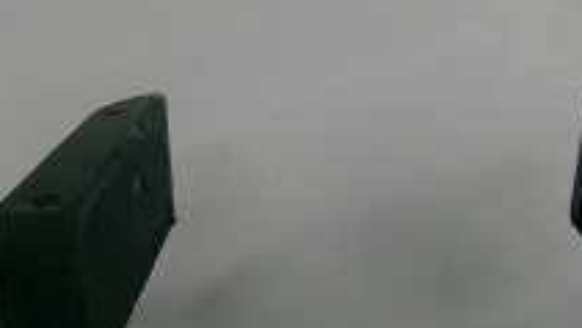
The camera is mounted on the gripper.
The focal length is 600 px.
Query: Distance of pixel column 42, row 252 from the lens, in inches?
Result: 2.6 inches
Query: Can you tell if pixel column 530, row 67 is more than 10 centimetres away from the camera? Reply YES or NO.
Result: YES
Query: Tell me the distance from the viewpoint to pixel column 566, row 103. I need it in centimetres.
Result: 19.3 centimetres
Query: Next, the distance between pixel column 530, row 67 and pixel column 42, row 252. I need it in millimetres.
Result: 179 millimetres
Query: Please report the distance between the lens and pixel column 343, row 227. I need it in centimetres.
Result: 16.7 centimetres
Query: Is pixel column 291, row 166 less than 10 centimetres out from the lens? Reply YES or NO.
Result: NO
